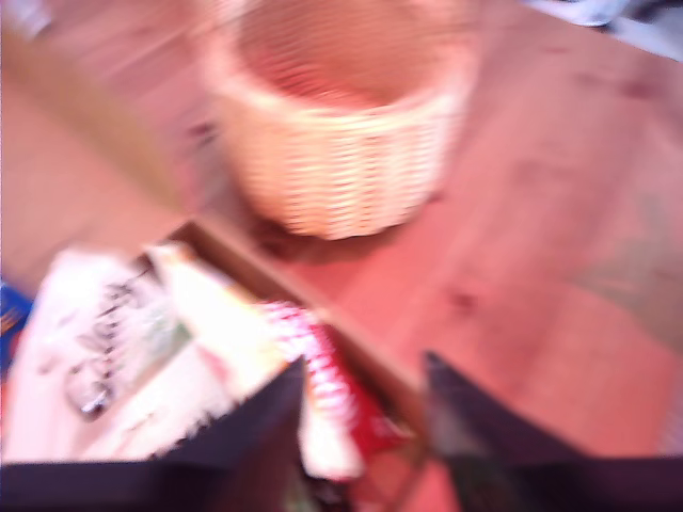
Q1. Is the camera closer to the spot at (618,76) than to the spot at (364,220)? Write 1 for yes and 0 for no.
A1. 0

Q2. Is the camera closer to the spot at (542,419) than to the spot at (401,75)? Write 1 for yes and 0 for no.
A2. 1

Q3. Is the camera closer to the spot at (200,93) than to the spot at (216,300)? Write 1 for yes and 0 for no.
A3. 0

Q4. I'd like the distance from the camera to the spot at (588,161). Give it in cm. Tell me briefly.
A4. Its depth is about 45.7 centimetres.

Q5. Distance, the spot at (364,220) to the spot at (200,93)? Give it in cm. Tell me briefly.
A5. Estimated: 24.8 centimetres.

